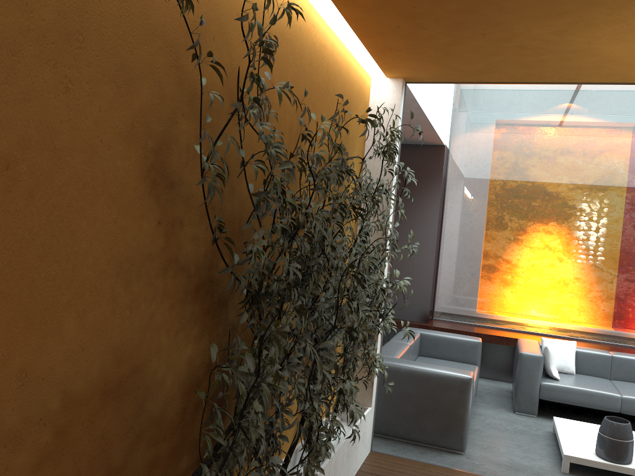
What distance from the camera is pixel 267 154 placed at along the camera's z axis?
7.88 ft

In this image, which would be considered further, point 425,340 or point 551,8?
point 425,340

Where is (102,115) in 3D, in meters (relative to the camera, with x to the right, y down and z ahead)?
(-0.61, -0.35, 1.57)

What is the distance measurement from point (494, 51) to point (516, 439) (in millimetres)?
3491

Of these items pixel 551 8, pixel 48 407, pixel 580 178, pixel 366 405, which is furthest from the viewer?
pixel 580 178

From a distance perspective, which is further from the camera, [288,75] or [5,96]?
[288,75]

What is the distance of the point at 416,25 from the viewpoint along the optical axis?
10.4ft

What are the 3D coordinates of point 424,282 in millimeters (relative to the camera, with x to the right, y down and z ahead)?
(1436, 603, 7380)

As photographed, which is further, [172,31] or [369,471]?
[369,471]

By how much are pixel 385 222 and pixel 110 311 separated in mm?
2908

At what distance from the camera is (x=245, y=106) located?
6.77 ft

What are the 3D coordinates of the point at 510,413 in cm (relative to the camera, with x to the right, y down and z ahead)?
(204, 185, 581)

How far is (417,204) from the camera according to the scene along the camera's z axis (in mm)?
7417

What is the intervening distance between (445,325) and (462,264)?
0.89 metres

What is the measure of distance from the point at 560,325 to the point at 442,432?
3.47 metres

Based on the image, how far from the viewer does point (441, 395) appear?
4.61 meters

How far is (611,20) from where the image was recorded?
285cm

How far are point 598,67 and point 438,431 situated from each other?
304 centimetres

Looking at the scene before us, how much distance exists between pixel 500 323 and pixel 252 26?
6597mm

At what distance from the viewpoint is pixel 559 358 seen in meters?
6.14

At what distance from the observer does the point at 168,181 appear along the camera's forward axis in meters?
1.90

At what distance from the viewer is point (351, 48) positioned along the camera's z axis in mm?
8140

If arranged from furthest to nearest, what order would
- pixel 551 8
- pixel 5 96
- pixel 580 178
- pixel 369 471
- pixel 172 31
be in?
pixel 580 178
pixel 369 471
pixel 551 8
pixel 172 31
pixel 5 96
